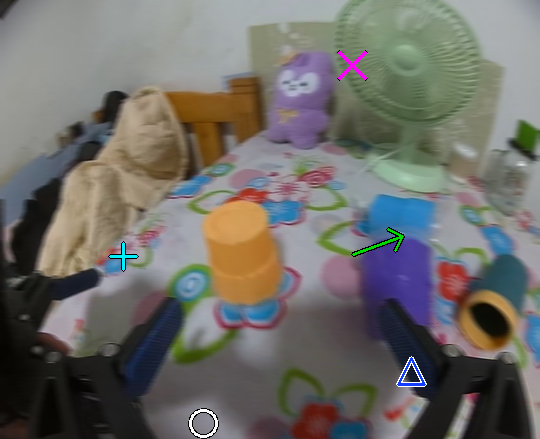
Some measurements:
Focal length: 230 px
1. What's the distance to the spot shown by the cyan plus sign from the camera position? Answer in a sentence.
In camera coordinates, the spot shown by the cyan plus sign has a depth of 26.9 cm.
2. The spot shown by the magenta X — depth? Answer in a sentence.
From the lens, the spot shown by the magenta X is about 26.8 cm away.
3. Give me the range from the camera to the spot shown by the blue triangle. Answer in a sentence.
The range from the camera to the spot shown by the blue triangle is 6.4 cm.
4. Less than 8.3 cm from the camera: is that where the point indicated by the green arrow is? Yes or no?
no
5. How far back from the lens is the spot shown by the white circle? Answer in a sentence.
From the viewpoint of this photo, the spot shown by the white circle is 12.5 cm away.
